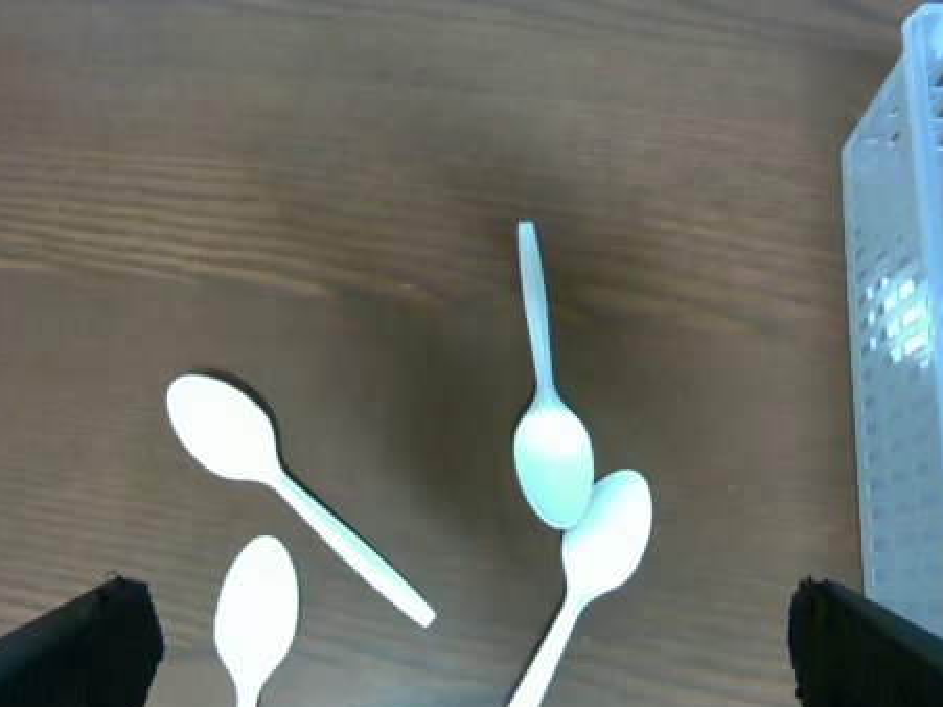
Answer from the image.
How far away is the white spoon at [258, 597] from the hand's fingertips? Round it. Answer in a sentence.
The gap from the gripper tips to the white spoon at [258, 597] is around 10 inches.

